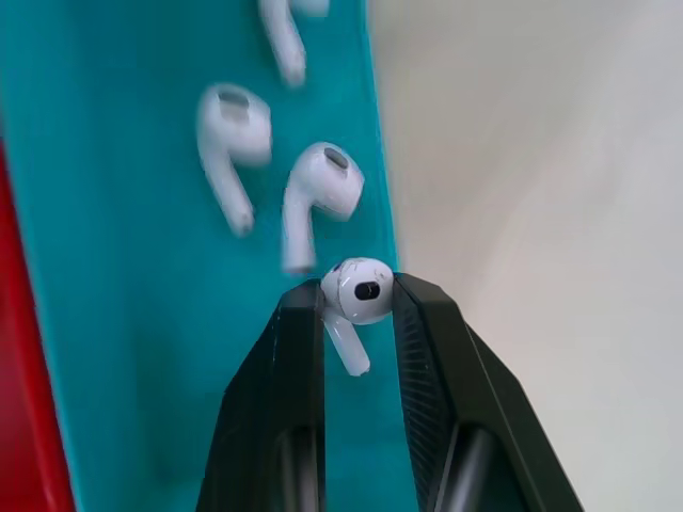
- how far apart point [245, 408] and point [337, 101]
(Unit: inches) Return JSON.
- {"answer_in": 4}
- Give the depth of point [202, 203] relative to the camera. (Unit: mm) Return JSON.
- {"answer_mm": 118}
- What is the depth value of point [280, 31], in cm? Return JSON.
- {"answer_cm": 12}
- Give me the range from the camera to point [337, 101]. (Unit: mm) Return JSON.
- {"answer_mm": 124}
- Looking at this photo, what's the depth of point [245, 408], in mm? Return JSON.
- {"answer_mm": 62}
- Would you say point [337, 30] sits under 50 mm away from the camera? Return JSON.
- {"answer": false}
